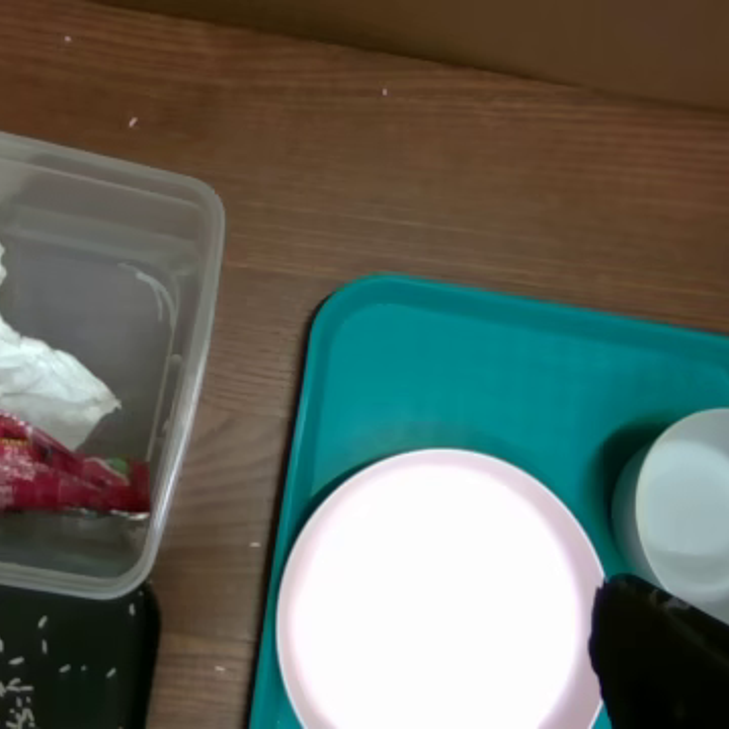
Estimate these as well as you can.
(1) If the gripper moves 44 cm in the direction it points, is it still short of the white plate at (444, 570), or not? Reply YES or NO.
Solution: NO
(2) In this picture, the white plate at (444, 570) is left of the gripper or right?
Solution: right
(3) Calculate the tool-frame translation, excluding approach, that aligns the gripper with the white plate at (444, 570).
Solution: right: 9.3 cm; down: 19.5 cm
